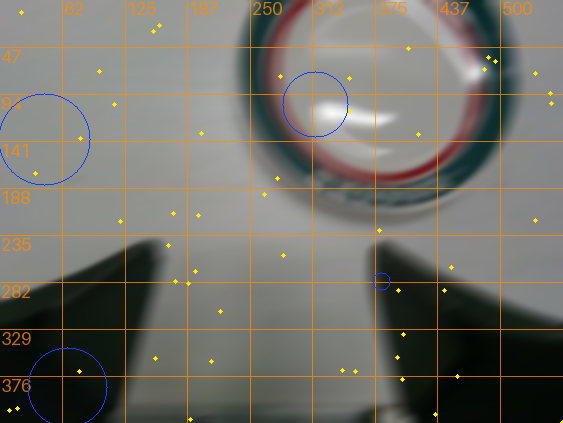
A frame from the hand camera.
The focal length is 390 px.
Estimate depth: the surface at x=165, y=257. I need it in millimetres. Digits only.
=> 235
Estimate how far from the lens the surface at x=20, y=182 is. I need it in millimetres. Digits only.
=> 231
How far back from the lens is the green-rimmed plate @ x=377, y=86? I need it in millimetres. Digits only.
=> 254
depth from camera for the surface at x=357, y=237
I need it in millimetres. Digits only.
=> 246
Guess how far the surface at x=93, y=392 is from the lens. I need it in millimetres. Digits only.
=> 100
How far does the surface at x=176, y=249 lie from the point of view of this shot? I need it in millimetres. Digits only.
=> 236
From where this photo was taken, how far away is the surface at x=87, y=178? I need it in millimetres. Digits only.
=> 234
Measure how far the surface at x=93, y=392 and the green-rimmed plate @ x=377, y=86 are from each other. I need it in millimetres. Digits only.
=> 231
